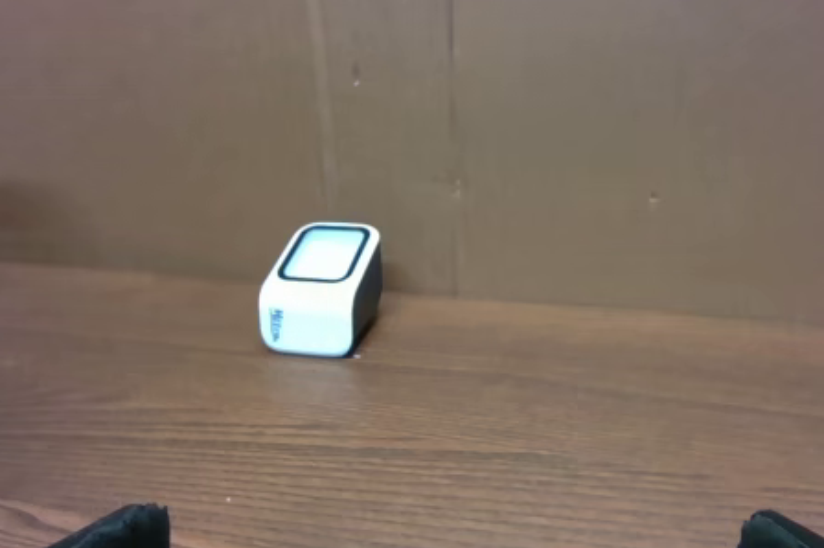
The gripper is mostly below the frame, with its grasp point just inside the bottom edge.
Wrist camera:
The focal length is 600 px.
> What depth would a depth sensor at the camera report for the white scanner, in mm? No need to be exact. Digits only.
523
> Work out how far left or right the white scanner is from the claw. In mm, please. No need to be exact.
left by 118
